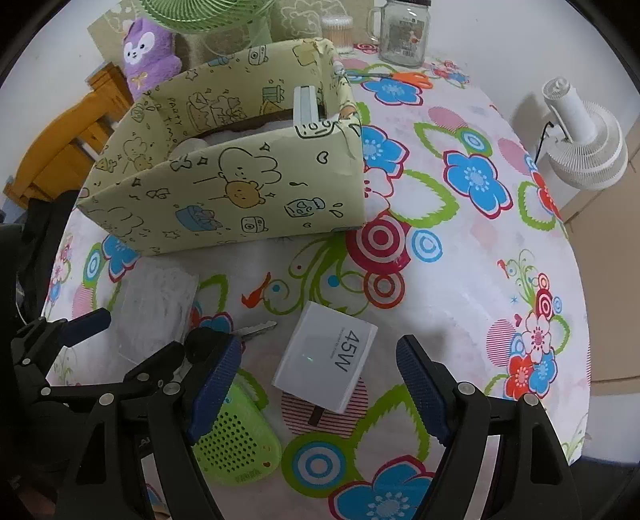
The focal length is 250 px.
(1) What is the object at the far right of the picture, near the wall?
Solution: A small white fan.
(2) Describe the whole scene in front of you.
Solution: You are looking down at a table covered with a white cloth printed with colourful flowers, with dark gripper jaws in the foreground. On the table are a pale yellow cartoon-print box, a white block marked 45W, a green perforated object and a clear jar with a handle. A wooden chair back and a purple plush toy are at the upper left, and a white fan is at the right.
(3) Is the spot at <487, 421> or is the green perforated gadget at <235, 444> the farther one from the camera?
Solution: green perforated gadget at <235, 444>
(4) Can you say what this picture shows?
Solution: It shows a gripper reaching over a table with a floral tablecloth that holds a patterned box, a white block marked 45W and other small items.
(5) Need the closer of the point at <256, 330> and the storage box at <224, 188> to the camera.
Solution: storage box
